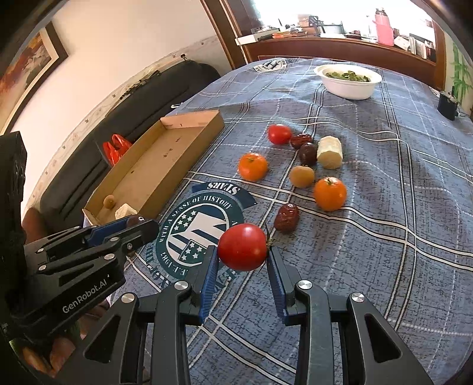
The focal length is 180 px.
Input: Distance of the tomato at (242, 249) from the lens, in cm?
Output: The camera is 10.6 centimeters from the tomato at (242, 249).
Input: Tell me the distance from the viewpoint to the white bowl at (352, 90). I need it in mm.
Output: The depth is 247 millimeters.
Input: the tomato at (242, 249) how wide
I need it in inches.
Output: Probably around 1.2 inches.
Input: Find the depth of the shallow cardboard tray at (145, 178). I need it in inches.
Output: About 12.6 inches from the camera.
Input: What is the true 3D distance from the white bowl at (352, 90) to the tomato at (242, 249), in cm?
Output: 35.0 centimeters or so.
